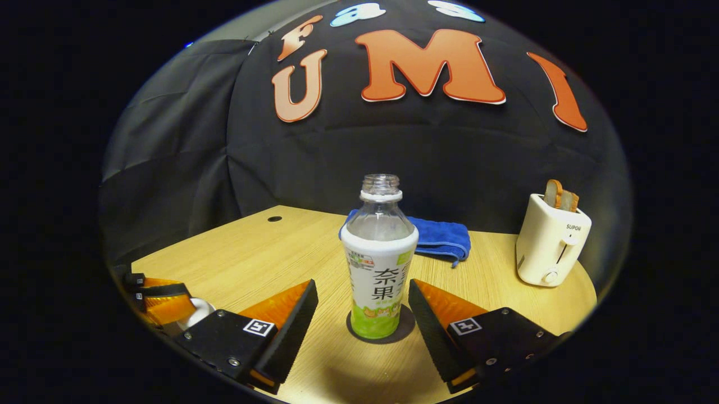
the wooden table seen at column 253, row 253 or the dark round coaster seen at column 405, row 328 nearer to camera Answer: dark round coaster
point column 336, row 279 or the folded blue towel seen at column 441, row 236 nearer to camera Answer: point column 336, row 279
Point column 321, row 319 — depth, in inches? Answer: 7.5
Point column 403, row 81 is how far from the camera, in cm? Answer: 30.9
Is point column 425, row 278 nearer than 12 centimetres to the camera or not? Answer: Nope.
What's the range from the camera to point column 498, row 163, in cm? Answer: 29.5
